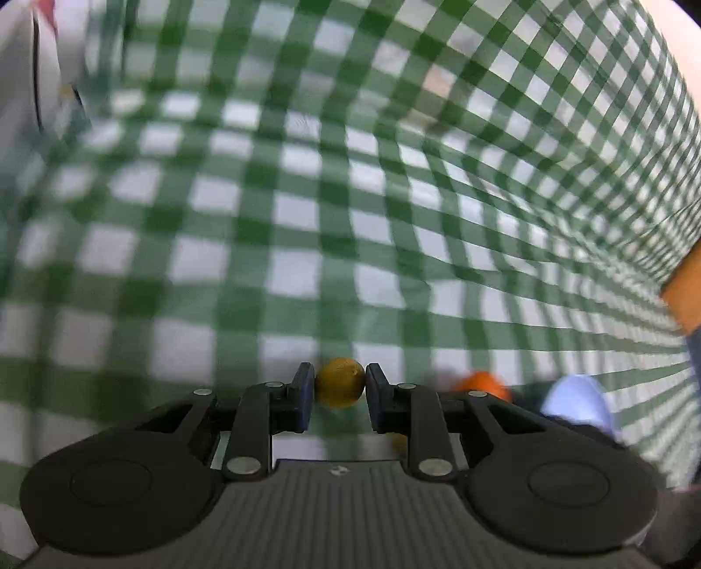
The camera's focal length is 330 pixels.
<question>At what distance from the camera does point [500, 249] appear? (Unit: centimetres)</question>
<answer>32.1</answer>
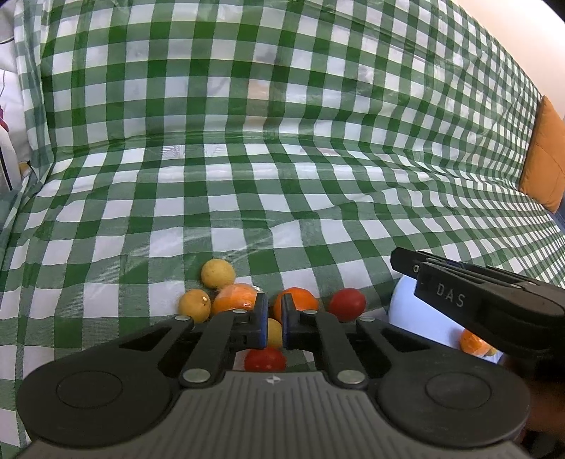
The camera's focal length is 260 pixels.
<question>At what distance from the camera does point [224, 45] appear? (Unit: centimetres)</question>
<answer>28.9</answer>
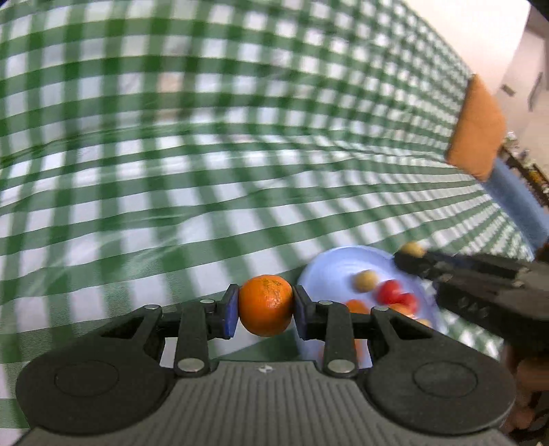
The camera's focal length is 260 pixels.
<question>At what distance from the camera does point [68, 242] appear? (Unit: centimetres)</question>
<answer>19.9</answer>
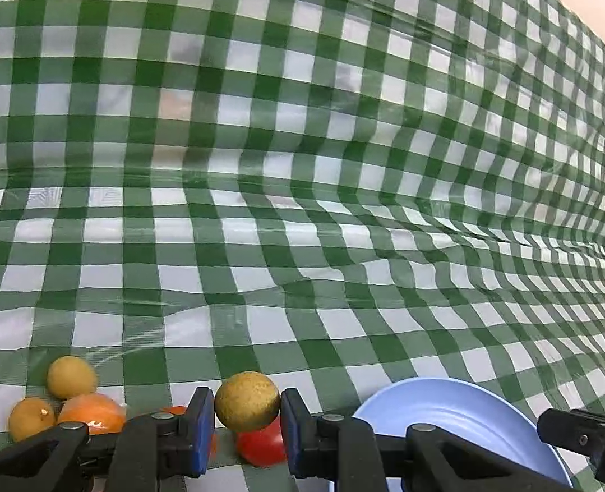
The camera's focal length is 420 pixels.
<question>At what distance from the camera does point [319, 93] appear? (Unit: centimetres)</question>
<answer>43.8</answer>
